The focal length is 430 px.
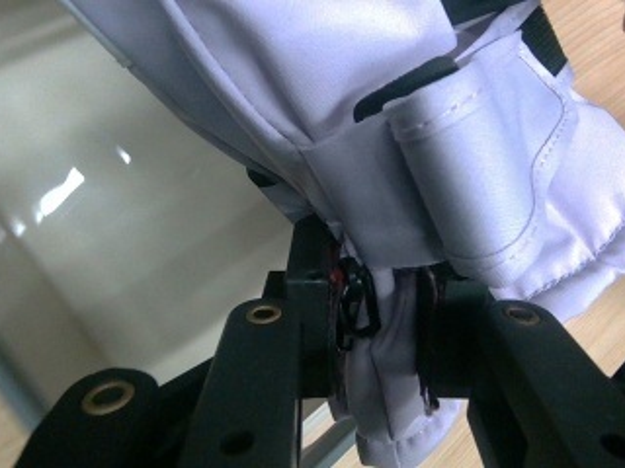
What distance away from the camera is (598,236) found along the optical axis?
110 mm

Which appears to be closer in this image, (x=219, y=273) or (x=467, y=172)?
(x=467, y=172)

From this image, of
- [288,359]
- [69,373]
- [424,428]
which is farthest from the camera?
[69,373]

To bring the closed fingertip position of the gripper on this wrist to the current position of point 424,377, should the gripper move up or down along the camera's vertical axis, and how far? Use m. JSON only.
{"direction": "down", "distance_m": 0.021}

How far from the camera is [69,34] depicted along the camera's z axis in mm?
240

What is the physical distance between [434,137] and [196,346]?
19.3cm

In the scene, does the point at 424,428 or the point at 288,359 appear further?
the point at 424,428

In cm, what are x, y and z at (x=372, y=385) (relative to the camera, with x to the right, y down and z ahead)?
(1.3, 3.2, 8.9)

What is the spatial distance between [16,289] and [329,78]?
20.6 centimetres

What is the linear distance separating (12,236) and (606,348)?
365 mm

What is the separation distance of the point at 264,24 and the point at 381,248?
0.04m

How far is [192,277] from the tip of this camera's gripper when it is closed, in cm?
14.1

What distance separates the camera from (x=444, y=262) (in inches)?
3.18

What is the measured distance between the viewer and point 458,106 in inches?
2.46

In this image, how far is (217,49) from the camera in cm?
7.3

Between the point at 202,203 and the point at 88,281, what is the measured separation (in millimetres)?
69

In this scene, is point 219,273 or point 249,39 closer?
point 249,39

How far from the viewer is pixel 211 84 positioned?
3.01 inches

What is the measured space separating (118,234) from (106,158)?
42 millimetres

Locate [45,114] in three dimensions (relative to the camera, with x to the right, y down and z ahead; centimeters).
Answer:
(-14.1, -6.4, 22.9)

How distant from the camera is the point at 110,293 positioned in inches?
8.60

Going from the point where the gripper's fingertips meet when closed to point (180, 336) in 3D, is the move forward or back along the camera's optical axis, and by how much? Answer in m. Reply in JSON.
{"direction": "forward", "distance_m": 0.110}

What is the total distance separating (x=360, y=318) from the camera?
8.9cm

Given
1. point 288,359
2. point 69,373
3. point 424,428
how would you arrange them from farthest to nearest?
point 69,373
point 424,428
point 288,359

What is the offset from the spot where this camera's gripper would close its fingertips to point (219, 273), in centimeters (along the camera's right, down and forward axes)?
(-6.4, 1.4, 12.0)

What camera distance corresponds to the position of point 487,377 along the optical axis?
0.07m

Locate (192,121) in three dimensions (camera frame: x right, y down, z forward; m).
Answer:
(-0.025, -0.024, 0.090)
